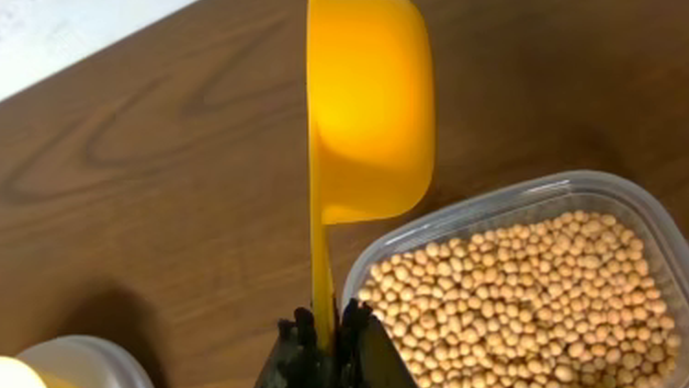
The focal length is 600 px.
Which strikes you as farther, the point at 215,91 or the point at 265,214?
the point at 215,91

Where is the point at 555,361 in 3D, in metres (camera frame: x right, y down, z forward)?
(0.101, 0.080, 0.296)

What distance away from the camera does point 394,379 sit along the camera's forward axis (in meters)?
0.074

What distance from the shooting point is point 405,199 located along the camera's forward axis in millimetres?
118

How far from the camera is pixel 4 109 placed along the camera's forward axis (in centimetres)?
55.2

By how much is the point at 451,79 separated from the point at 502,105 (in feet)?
0.134

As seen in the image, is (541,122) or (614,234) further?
(541,122)

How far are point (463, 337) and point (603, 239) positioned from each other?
8.4 cm

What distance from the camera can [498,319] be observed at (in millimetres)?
297

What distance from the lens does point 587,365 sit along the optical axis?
29.5cm

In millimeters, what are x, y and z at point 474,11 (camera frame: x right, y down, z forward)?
(93, -130, 422)

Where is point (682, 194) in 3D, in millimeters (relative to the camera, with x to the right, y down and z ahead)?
(188, -1, 340)

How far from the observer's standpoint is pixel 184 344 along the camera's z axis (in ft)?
1.346

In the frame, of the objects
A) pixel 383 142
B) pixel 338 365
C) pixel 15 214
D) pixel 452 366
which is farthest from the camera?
pixel 15 214

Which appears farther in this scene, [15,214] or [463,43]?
[15,214]

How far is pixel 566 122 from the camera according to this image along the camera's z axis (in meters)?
0.375

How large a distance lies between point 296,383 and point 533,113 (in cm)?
33.9

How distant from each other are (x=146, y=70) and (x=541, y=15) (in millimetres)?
325

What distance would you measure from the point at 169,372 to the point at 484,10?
0.333 m

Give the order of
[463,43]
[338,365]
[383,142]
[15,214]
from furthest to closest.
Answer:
[15,214], [463,43], [383,142], [338,365]

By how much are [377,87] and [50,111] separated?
0.506m

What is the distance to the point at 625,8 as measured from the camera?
1.267 feet

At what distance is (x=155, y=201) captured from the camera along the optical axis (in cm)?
45.9
